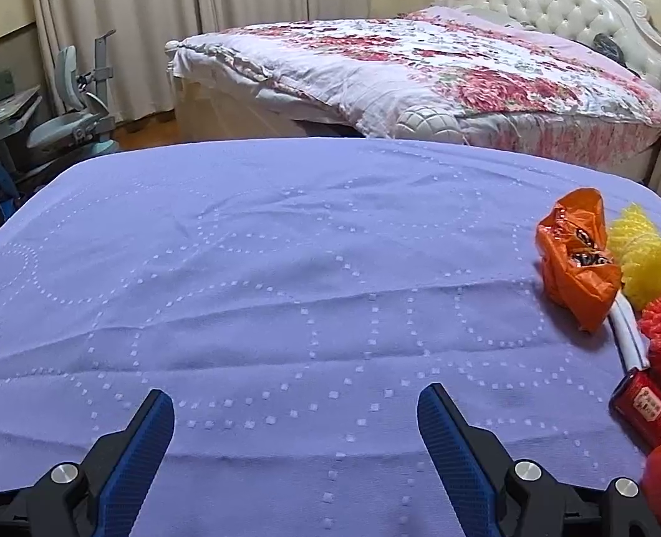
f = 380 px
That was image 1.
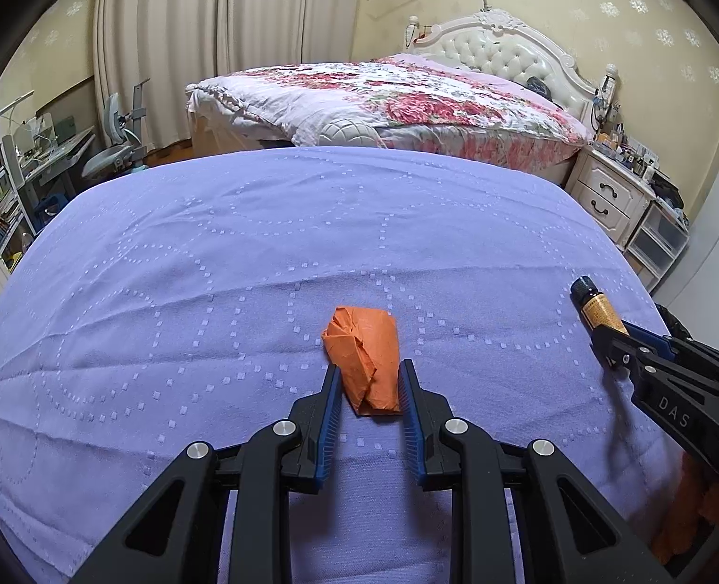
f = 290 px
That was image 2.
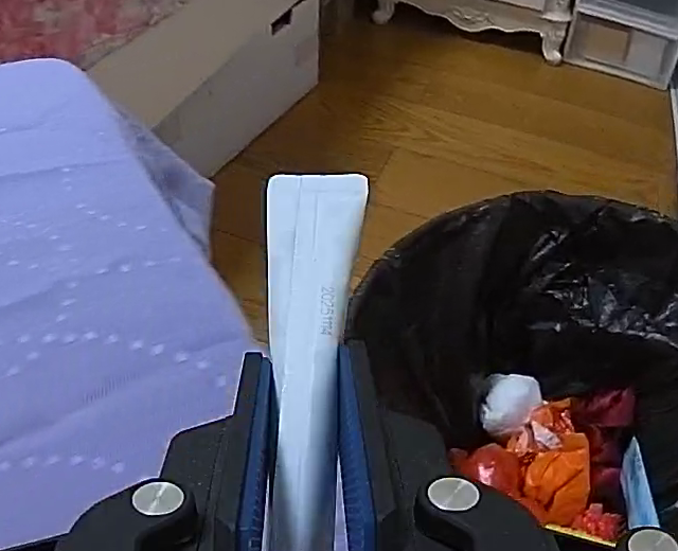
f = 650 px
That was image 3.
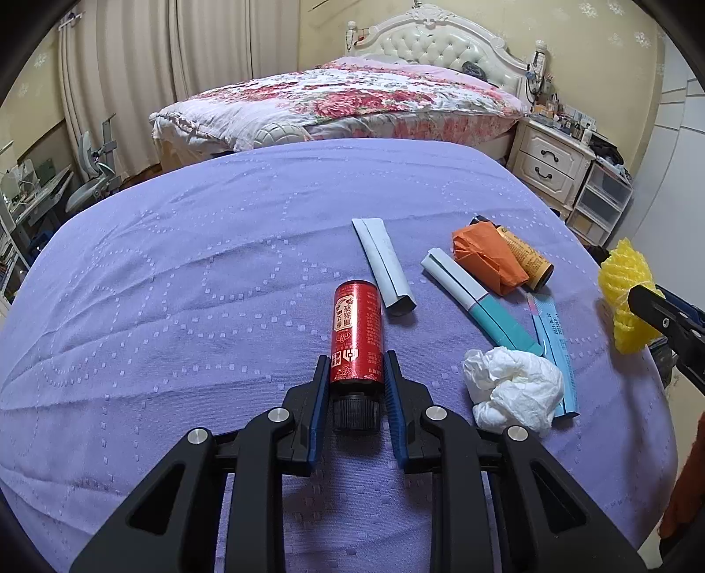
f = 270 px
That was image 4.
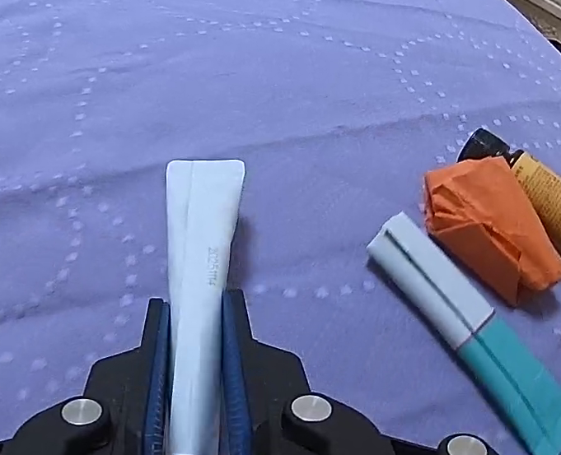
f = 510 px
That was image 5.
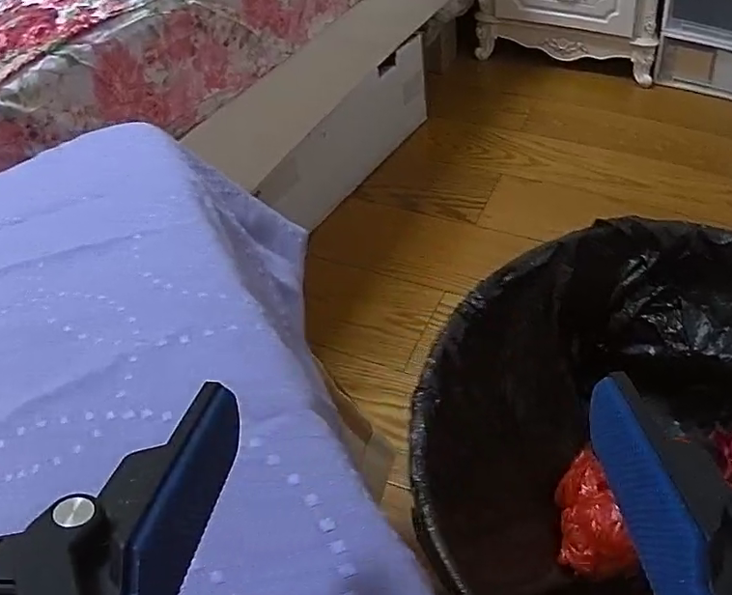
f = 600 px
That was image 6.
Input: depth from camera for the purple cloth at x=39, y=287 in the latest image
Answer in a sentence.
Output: The distance between the camera and the purple cloth at x=39, y=287 in the latest image comes out to 234 mm.
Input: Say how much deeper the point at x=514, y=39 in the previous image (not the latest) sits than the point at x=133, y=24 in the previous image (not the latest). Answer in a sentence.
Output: Along the optical axis, the point at x=514, y=39 in the previous image (not the latest) is offset behind the point at x=133, y=24 in the previous image (not the latest) by 45 mm.
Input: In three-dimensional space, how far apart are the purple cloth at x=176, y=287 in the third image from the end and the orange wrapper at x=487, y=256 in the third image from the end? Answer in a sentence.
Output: The distance separating the purple cloth at x=176, y=287 in the third image from the end and the orange wrapper at x=487, y=256 in the third image from the end is roughly 211 mm.
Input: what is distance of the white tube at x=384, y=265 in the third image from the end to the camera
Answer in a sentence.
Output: The white tube at x=384, y=265 in the third image from the end sits 158 mm from the camera.
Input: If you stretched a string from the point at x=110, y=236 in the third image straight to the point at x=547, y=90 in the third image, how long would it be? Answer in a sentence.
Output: The distance separating the point at x=110, y=236 in the third image and the point at x=547, y=90 in the third image is roughly 1522 mm.
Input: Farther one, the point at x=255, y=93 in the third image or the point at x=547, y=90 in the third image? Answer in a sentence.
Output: Between the point at x=255, y=93 in the third image and the point at x=547, y=90 in the third image, the object deeper in the scene is the point at x=547, y=90 in the third image.
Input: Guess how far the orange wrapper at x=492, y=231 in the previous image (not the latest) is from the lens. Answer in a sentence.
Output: The orange wrapper at x=492, y=231 in the previous image (not the latest) sits 156 mm from the camera.
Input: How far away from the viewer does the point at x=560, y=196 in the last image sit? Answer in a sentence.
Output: From the lens, the point at x=560, y=196 in the last image is about 1208 mm away.
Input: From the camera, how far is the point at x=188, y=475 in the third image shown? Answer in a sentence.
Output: The photo places the point at x=188, y=475 in the third image shown at a depth of 83 mm.
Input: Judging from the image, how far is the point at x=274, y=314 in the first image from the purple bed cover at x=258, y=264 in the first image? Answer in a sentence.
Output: The purple bed cover at x=258, y=264 in the first image lies at a distance from the point at x=274, y=314 in the first image of about 45 mm.
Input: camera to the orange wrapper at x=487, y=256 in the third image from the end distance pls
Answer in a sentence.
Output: The photo places the orange wrapper at x=487, y=256 in the third image from the end at a depth of 159 mm.
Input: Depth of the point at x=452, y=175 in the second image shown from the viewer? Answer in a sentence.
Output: The point at x=452, y=175 in the second image shown is at a depth of 287 mm.
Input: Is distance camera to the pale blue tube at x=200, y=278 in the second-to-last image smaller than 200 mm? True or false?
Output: true
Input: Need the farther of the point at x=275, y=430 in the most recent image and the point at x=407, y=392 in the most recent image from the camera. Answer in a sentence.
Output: Seen from the camera, of the point at x=275, y=430 in the most recent image and the point at x=407, y=392 in the most recent image the further one is the point at x=407, y=392 in the most recent image.
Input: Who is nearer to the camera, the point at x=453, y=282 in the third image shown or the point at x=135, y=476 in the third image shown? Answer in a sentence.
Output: Comparing how far the point at x=453, y=282 in the third image shown and the point at x=135, y=476 in the third image shown are from the camera, the nearer is the point at x=135, y=476 in the third image shown.
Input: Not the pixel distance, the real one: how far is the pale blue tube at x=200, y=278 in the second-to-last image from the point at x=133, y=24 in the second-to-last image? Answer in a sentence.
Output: The distance from the pale blue tube at x=200, y=278 in the second-to-last image to the point at x=133, y=24 in the second-to-last image is 163 mm.
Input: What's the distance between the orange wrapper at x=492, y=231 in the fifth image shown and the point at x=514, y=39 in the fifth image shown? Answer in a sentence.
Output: The Euclidean distance from the orange wrapper at x=492, y=231 in the fifth image shown to the point at x=514, y=39 in the fifth image shown measures 182 mm.
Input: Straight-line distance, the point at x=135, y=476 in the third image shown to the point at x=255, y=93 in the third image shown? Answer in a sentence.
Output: As the crow flies, the point at x=135, y=476 in the third image shown to the point at x=255, y=93 in the third image shown is 1173 mm.
